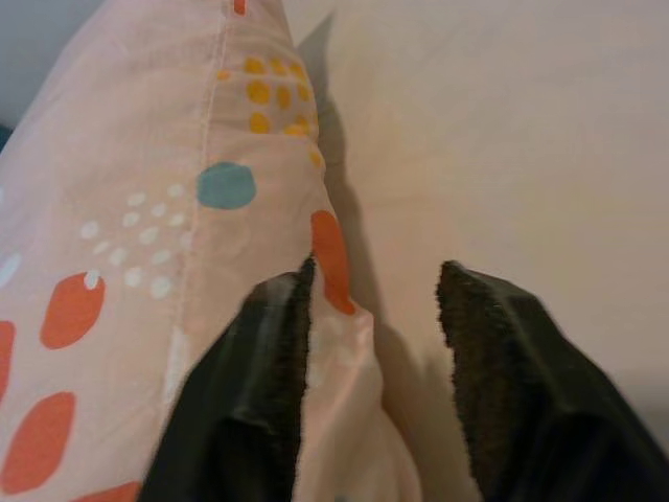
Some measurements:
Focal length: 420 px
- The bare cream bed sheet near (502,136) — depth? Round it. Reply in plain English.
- Depth: 0.22 meters.
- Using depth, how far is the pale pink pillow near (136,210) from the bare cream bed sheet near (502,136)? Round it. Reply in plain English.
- ~0.18 meters
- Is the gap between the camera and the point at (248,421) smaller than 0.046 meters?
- no
